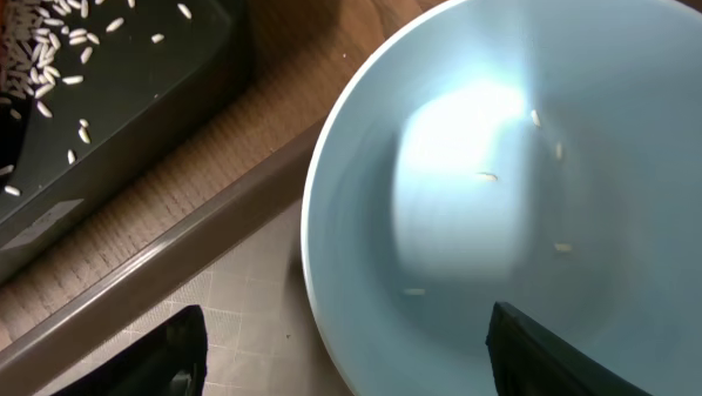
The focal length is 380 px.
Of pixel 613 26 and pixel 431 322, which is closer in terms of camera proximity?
pixel 613 26

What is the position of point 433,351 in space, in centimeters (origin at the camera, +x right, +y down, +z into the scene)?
(2.6, 4.8, 11.8)

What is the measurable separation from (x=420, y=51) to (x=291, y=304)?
92mm

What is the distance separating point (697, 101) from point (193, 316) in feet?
0.448

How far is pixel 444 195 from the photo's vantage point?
12.8cm

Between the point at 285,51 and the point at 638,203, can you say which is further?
the point at 285,51

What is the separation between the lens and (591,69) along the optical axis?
106mm

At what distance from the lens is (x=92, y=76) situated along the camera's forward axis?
0.137m

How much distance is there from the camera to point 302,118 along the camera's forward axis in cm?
13.7

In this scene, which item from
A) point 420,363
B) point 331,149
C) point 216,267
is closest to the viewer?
point 331,149

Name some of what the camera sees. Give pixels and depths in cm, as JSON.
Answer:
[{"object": "cup", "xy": [507, 199], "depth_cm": 12.8}]

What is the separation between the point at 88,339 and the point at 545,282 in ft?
0.523

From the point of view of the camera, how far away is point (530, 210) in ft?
0.420

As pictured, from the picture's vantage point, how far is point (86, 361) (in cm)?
13.3

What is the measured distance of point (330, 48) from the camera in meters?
0.139

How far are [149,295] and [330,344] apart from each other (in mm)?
84

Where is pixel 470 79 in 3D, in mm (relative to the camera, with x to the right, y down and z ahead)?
(36, -36, 114)

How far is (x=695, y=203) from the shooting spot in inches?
4.16
